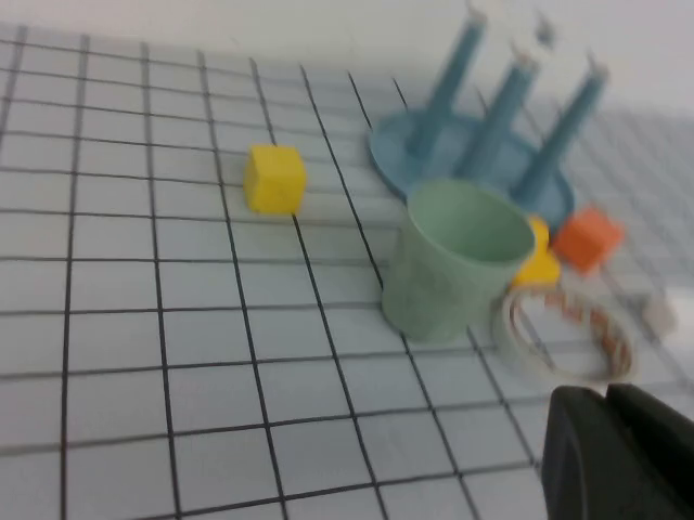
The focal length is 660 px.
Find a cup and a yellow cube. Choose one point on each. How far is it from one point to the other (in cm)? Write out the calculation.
Cup: at (466, 238), depth ≈ 44.3 cm
Yellow cube: at (275, 172), depth ≈ 47.3 cm
Gap in the image plane ≈ 14.0 cm
Depth gap = 47.3 - 44.3 = 3.0 cm
Straight-line distance = sqrt(gap in the image plane^2 + depth gap^2) = sqrt(14.0^2 + 3.0^2) = 14.3 cm
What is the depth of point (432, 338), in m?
0.437
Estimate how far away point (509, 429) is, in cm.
40.6
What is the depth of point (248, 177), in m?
0.494
